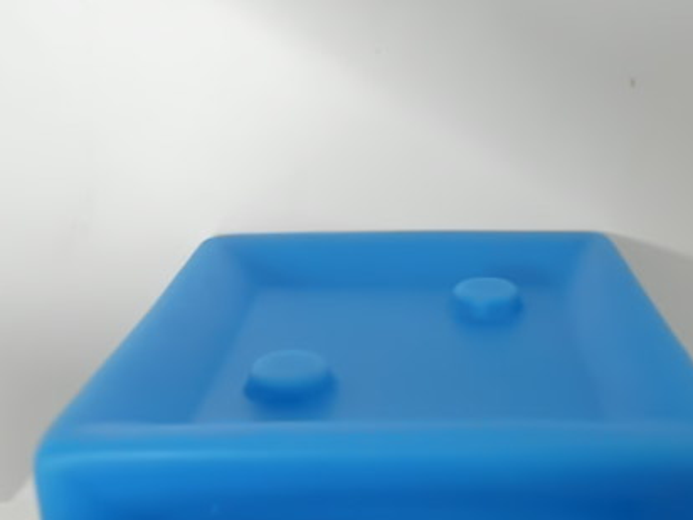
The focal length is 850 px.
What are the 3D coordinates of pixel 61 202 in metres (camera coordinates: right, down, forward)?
(-0.037, -0.008, 0.116)

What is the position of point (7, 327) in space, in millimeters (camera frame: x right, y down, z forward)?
(-46, 9, 123)

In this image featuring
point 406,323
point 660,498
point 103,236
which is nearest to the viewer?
point 660,498

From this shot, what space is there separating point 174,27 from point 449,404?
6.1 cm

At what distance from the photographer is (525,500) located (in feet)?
0.227

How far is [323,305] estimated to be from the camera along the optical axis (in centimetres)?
9.9

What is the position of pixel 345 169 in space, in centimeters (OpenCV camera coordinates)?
(0.0, -1.2, 11.1)

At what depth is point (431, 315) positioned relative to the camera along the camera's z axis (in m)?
0.095

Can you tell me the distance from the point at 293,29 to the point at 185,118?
0.018 metres

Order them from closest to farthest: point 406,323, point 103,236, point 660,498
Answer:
point 660,498, point 406,323, point 103,236

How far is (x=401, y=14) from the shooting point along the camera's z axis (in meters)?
0.105

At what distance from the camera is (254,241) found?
4.34 inches

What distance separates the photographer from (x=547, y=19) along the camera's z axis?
0.103 meters

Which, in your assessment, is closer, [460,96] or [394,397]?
[394,397]

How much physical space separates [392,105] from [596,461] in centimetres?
5.6

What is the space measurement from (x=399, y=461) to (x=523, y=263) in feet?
0.140

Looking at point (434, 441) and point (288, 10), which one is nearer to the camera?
point (434, 441)

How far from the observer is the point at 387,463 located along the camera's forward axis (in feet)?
0.227

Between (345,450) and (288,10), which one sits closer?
(345,450)

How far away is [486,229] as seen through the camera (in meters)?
0.112

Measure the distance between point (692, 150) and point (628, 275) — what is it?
2.0cm

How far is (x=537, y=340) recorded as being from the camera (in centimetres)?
8.8

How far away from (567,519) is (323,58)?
0.064 m
